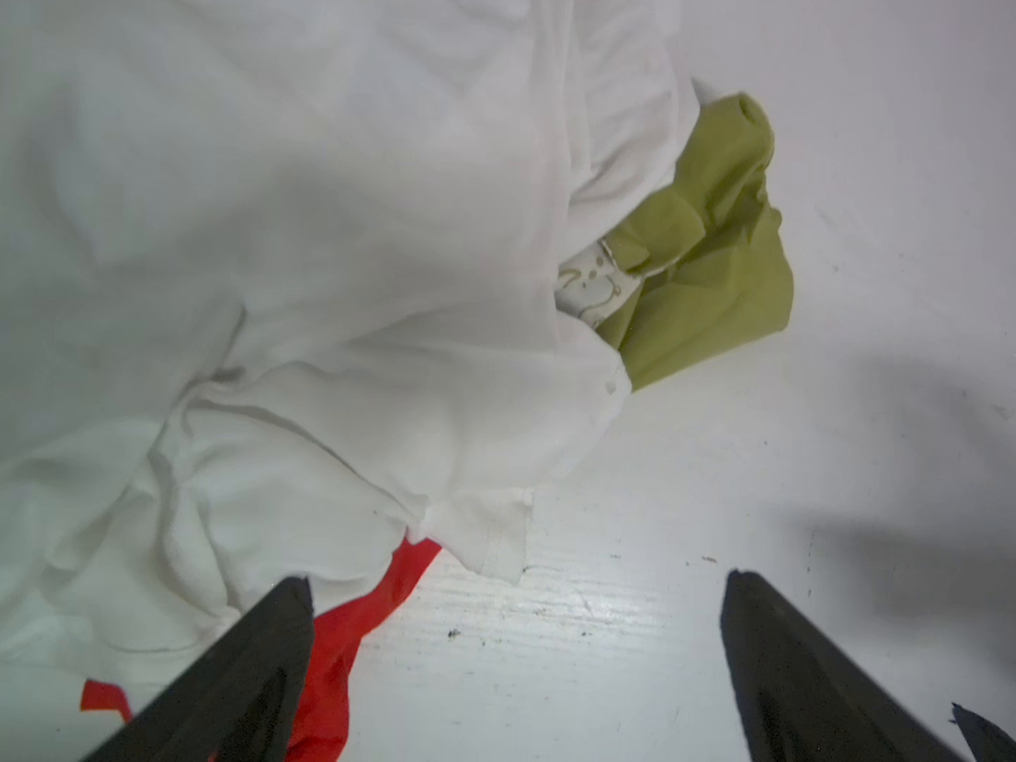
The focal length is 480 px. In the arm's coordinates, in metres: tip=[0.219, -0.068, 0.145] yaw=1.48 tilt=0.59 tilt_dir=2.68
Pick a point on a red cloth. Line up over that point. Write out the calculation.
Red cloth: pixel (344, 624)
Spot straight below the gripper: (460, 489)
Error right in the picture ≈ -0.042 m
Error up in the picture ≈ -0.039 m
Picture right, in the arm's axes = (cos(yaw), sin(yaw)) = (cos(1.48), sin(1.48)) = (0.091, 0.996)
Picture up, in the arm's axes = (-sin(yaw), cos(yaw)) = (-0.996, 0.091)
Move = error right × picture right + error up × picture up = -0.042 × (0.091, 0.996) + (-0.039) × (-0.996, 0.091) = (0.035, -0.045) m
Target = tip + move = (0.219, -0.068) + (0.035, -0.045) = (0.254, -0.113) m
Length of the move = √(0.035² + (-0.045)²) = 0.057 m
Lined up to begin with (within 0.02 m)? 0.057 ≥ 0.02, so no
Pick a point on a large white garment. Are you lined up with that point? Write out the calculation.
Large white garment: pixel (80, 385)
Spot straight below the gripper: (460, 489)
Error right in the picture ≈ -0.108 m
Error up in the picture ≈ 0.040 m
Picture right, in the arm's axes = (cos(yaw), sin(yaw)) = (cos(1.48), sin(1.48)) = (0.091, 0.996)
Picture up, in the arm's axes = (-sin(yaw), cos(yaw)) = (-0.996, 0.091)
Move = error right × picture right + error up × picture up = -0.108 × (0.091, 0.996) + 0.040 × (-0.996, 0.091) = (-0.050, -0.104) m
Target = tip + move = (0.219, -0.068) + (-0.050, -0.104) = (0.169, -0.172) m
Length of the move = √((-0.050)² + (-0.104)²) = 0.115 m
Lined up (within 0.02 m)? 0.115 ≥ 0.02, so no
